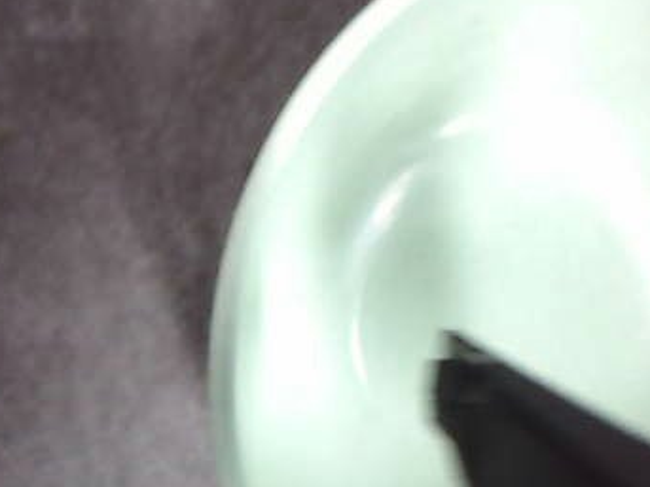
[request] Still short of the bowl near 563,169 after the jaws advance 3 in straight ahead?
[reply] Nope
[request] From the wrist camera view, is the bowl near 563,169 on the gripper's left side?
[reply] Nope
